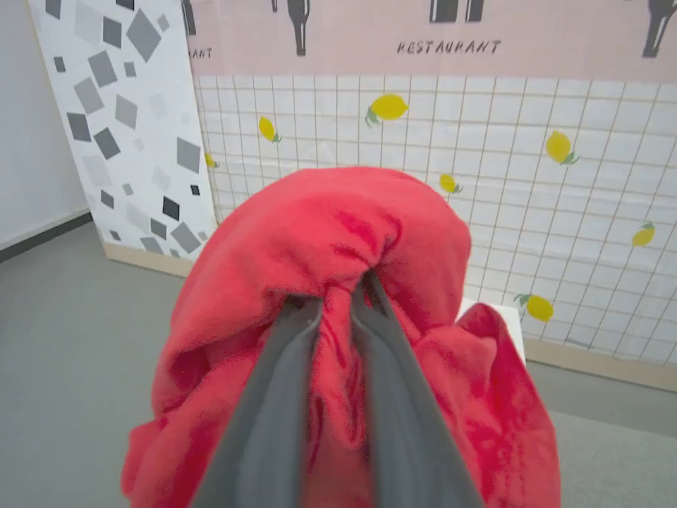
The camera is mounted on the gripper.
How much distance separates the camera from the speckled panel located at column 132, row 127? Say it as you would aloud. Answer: Nine hundred twenty-one millimetres
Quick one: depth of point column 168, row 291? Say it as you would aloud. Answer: One thousand one hundred nineteen millimetres
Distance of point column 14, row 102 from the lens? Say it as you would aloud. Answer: One thousand one hundred sixty-two millimetres
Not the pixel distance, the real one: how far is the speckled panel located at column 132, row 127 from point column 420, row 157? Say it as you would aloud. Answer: Seven hundred eighty-five millimetres
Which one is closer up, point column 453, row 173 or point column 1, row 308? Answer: Point column 453, row 173
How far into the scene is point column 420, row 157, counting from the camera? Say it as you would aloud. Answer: Seven hundred twenty-four millimetres
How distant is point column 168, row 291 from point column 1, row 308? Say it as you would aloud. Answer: Five hundred forty-four millimetres
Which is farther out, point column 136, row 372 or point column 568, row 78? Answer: Point column 136, row 372
